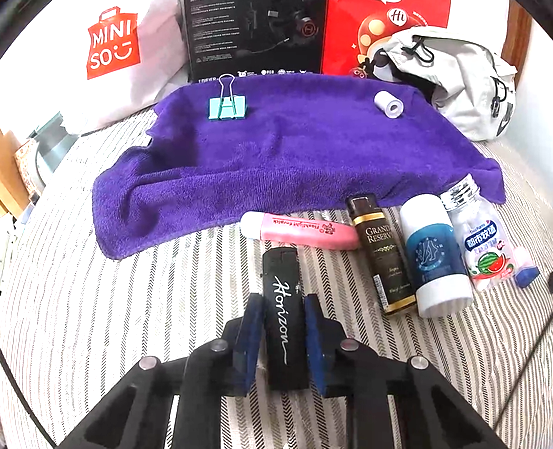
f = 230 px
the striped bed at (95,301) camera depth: 12 centimetres
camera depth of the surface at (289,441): 8 centimetres
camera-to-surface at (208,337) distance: 11 centimetres
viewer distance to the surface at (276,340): 10 centimetres
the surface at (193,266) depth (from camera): 14 centimetres
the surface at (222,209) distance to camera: 15 centimetres
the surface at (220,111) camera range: 24 centimetres
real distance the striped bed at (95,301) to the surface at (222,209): 11 centimetres
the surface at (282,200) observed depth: 15 centimetres
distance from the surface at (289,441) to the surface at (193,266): 12 centimetres
